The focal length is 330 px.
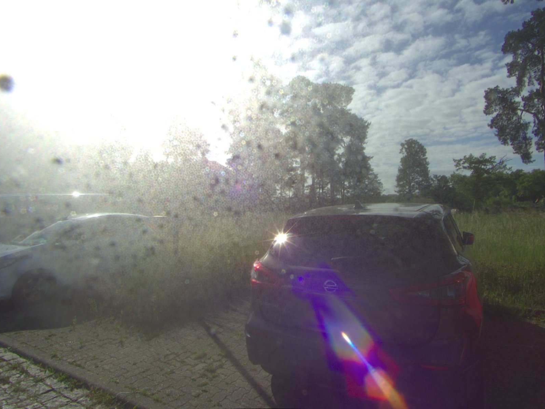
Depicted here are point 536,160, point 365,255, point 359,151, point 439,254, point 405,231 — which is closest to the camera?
point 439,254

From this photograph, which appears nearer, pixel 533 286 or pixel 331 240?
pixel 331 240

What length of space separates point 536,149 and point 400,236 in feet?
149

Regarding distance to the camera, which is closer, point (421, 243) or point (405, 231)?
point (421, 243)

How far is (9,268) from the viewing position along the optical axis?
5312 mm

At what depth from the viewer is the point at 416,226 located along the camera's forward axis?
242 centimetres

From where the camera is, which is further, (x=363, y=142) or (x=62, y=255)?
(x=363, y=142)

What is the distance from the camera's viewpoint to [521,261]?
6.11 m

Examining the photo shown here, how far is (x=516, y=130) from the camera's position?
38.6 metres

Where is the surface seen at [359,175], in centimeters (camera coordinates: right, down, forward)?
(1184, -387, 4619)

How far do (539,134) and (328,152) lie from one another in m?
25.2

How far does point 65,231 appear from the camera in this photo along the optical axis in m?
6.19

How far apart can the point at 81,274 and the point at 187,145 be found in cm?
6367

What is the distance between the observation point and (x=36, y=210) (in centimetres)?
786

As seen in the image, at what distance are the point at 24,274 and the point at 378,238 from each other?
586 cm

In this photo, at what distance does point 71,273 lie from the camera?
6.11 m

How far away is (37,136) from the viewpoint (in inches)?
1060

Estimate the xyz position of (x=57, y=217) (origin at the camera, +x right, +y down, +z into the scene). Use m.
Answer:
(-4.63, 0.27, 7.06)

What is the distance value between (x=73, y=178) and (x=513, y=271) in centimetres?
8952

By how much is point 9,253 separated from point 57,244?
725 mm

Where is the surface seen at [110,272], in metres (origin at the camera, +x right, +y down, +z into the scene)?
(-3.38, 1.35, 6.86)

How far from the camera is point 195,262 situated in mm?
6044

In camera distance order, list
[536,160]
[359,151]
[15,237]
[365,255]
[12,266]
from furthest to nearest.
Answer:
1. [359,151]
2. [536,160]
3. [15,237]
4. [12,266]
5. [365,255]
